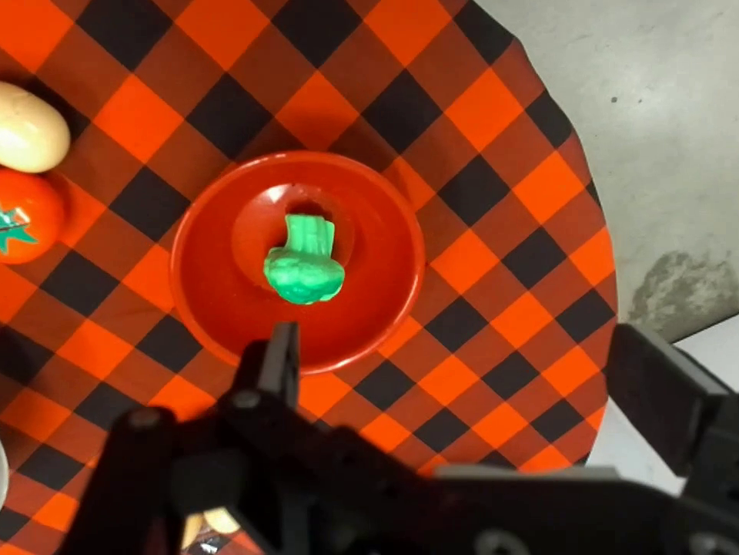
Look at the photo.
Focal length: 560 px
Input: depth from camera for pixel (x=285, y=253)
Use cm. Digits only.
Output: 37.7
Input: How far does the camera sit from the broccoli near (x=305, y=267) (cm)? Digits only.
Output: 36.5
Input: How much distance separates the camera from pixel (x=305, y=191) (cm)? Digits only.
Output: 39.0
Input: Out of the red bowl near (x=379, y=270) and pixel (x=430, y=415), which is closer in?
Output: red bowl near (x=379, y=270)
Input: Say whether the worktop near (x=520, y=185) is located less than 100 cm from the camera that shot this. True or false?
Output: True
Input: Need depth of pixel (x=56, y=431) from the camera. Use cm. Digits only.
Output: 44.6
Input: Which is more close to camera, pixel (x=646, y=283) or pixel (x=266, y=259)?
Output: pixel (x=266, y=259)
